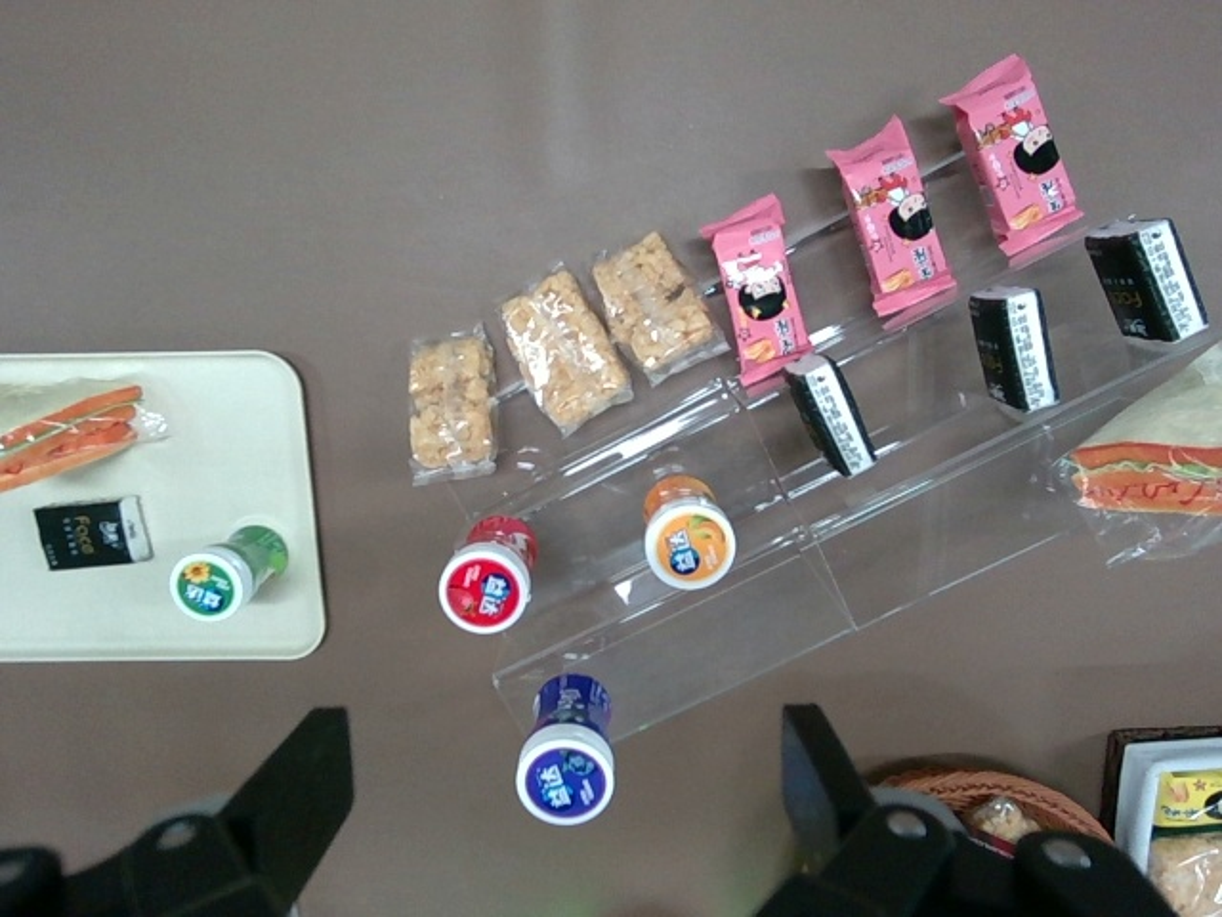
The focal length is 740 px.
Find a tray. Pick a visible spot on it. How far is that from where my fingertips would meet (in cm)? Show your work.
Where the fingertips would meet: pixel (573, 712), depth ≈ 15.5 cm
Tray: pixel (193, 409), depth ≈ 59.9 cm
Forward = object depth - fingertip depth = 59.9 - 15.5 = 44.4 cm
Right of the fingertips ≈ -33.9 cm
Down from the fingertips ≈ -9.4 cm
Distance = √(forward² + right² + down²) = √(44.4² + (-33.9)² + (-9.4)²) = 56.6 cm
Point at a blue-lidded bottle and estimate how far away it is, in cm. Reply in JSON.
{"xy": [568, 751], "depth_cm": 40.5}
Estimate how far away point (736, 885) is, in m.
0.689
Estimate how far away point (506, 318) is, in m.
0.564
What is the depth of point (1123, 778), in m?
0.636
